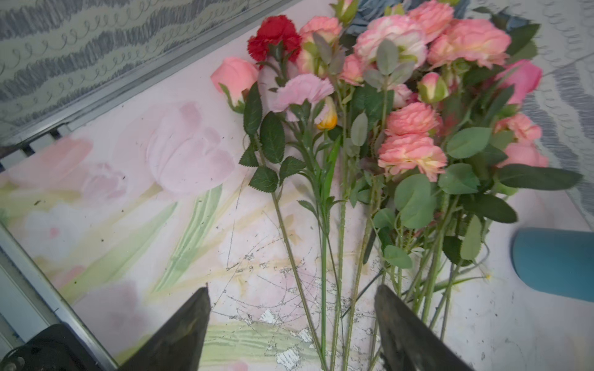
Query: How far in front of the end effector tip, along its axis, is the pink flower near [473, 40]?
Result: approx. 19.3 cm
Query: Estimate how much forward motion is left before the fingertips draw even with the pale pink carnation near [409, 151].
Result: approx. 15.3 cm
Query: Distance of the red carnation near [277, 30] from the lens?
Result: approx. 24.7 cm
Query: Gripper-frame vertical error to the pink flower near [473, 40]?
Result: 11.2 cm up
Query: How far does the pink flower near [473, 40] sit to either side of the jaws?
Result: 18.9 cm right
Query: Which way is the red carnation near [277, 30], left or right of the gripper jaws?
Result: left
